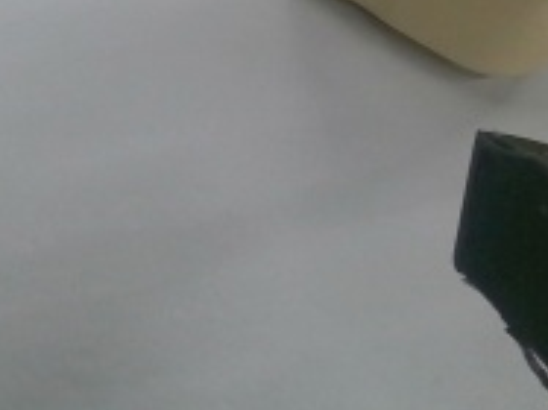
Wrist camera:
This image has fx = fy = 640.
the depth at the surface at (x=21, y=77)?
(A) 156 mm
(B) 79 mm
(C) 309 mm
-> (A) 156 mm
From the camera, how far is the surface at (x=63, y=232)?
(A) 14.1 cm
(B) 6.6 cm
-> (A) 14.1 cm
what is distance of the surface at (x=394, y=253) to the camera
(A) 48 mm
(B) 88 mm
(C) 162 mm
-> (C) 162 mm
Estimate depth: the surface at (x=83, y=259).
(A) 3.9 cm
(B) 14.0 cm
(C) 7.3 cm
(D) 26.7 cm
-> (B) 14.0 cm
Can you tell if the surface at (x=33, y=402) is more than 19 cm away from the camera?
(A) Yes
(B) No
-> (B) No
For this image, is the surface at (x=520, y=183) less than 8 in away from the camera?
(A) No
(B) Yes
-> (B) Yes
